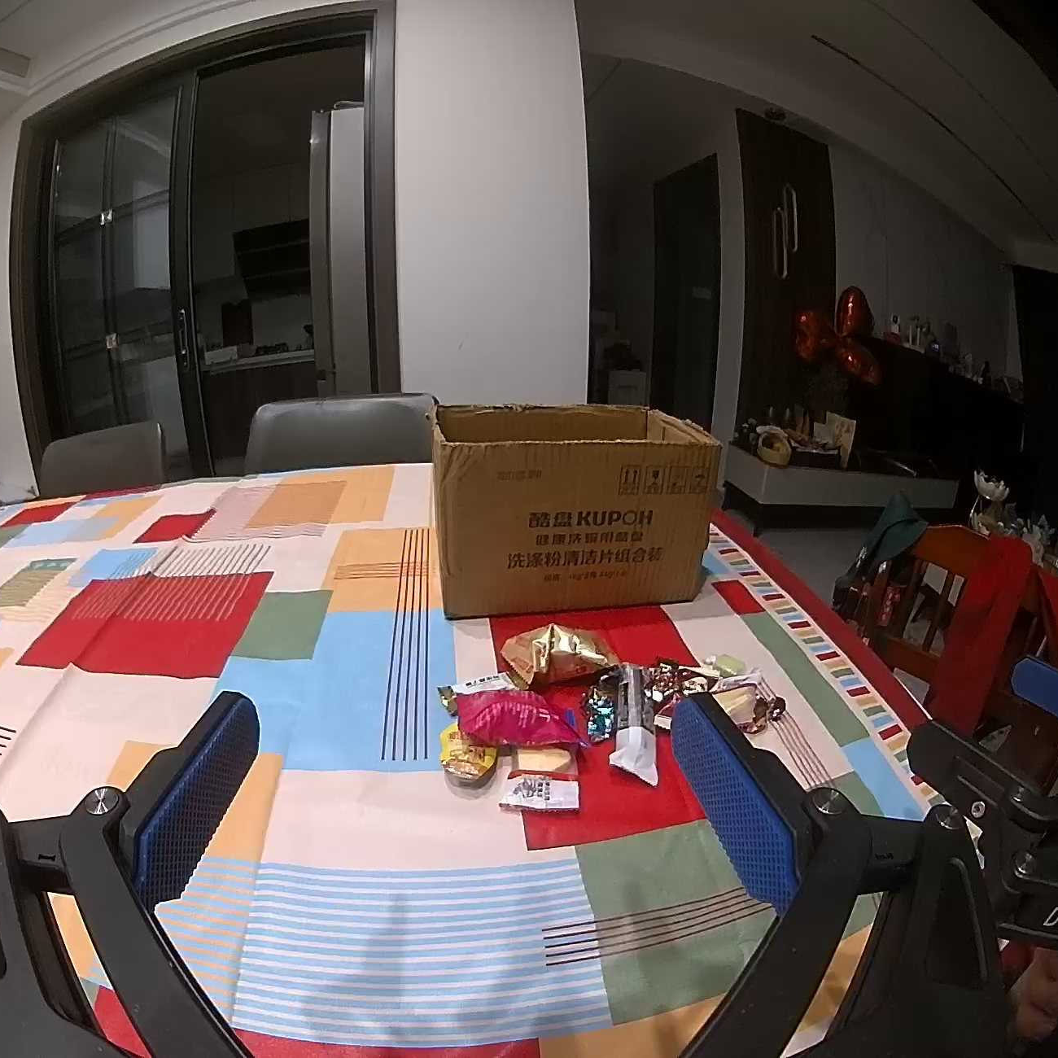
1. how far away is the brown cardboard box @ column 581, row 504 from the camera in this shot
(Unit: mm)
377 millimetres
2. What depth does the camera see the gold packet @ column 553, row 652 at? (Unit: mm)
330 millimetres
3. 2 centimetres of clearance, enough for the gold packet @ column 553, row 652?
no
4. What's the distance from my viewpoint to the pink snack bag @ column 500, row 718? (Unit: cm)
27.6 centimetres
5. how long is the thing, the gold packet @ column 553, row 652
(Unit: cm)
6.8 centimetres
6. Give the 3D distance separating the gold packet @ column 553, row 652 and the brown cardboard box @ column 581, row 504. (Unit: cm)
11.8 centimetres
